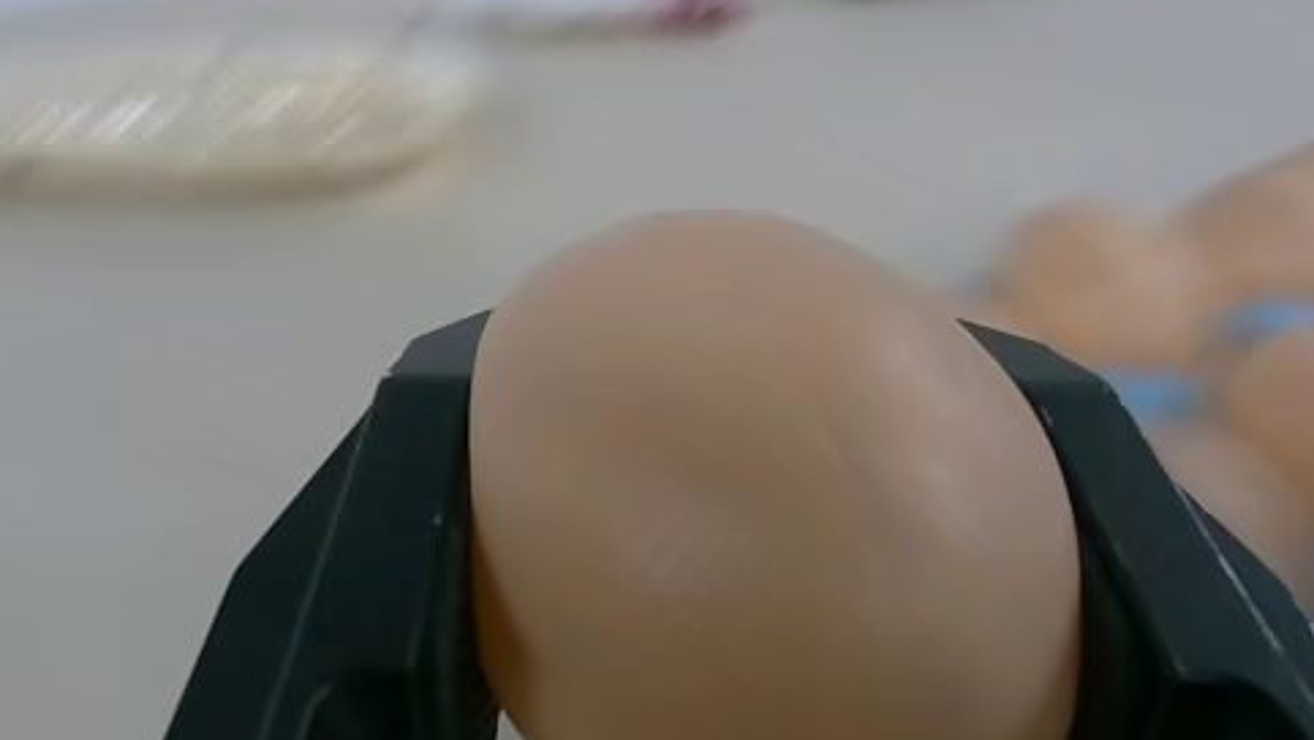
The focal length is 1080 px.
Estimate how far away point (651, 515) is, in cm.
6.1
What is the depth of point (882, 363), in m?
0.06
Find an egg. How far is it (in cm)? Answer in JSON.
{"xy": [779, 540], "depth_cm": 5.9}
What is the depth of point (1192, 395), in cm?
16.9
